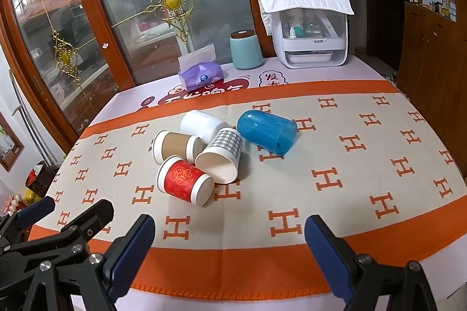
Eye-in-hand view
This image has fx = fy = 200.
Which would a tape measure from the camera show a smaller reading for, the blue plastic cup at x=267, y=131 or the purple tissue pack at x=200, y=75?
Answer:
the blue plastic cup
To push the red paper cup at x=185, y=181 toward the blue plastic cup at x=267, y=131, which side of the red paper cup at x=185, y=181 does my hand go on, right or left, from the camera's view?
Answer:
left
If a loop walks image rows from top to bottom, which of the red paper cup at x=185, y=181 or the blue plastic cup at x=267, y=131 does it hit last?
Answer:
the red paper cup
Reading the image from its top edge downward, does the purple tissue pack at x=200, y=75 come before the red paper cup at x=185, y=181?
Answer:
yes
